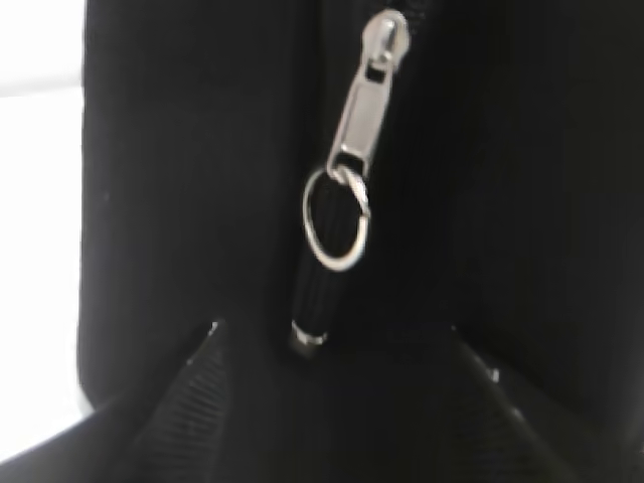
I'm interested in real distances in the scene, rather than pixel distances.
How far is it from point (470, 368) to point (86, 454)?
0.066 m

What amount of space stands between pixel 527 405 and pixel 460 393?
1.8 centimetres

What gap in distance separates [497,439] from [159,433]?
0.175 feet

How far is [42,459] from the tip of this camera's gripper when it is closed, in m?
0.068

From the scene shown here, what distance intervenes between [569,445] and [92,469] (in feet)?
0.210

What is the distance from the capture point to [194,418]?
9.2 cm

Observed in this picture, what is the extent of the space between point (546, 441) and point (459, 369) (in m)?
0.028

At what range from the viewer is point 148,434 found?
0.072 meters

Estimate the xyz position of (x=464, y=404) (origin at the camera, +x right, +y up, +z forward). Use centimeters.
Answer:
(2.7, -3.4, 9.6)

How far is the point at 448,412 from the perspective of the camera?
0.103m

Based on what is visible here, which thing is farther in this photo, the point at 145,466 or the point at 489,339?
the point at 489,339

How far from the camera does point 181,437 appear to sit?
0.085 meters

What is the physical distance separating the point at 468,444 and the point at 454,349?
0.018m

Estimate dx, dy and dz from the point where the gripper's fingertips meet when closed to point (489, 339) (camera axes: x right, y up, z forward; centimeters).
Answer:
(3.3, 0.8, -1.3)

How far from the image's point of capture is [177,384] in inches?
3.42

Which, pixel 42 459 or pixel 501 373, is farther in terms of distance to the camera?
pixel 501 373

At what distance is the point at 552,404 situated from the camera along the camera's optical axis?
83 mm

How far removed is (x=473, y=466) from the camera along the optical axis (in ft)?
0.302

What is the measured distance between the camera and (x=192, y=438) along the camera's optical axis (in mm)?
91

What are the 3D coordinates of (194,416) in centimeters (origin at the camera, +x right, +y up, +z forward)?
(-2.4, -3.5, 9.2)

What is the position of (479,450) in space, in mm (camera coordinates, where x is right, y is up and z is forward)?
(28, -40, 89)

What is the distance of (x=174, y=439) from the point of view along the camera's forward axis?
8.1 cm

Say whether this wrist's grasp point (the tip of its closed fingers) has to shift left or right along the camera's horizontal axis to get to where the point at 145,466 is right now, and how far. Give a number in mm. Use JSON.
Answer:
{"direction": "left", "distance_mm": 27}
